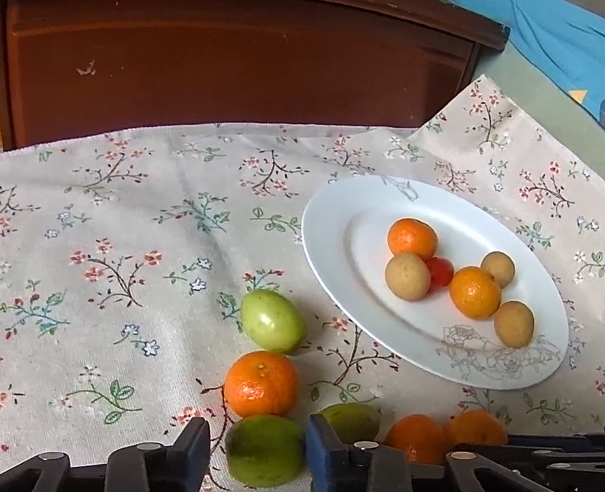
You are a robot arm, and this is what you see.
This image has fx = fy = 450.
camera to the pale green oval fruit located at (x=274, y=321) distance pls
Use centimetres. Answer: 21.0 centimetres
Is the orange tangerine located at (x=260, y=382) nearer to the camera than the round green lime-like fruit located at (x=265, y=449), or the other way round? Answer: the round green lime-like fruit
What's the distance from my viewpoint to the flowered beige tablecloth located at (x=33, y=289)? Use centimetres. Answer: 21.3 centimetres
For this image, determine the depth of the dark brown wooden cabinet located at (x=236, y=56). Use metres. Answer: 0.344 metres
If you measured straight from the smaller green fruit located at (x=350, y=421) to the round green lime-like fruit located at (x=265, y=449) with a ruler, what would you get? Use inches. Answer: 1.6 inches
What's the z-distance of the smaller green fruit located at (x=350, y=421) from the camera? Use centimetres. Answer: 17.5 centimetres
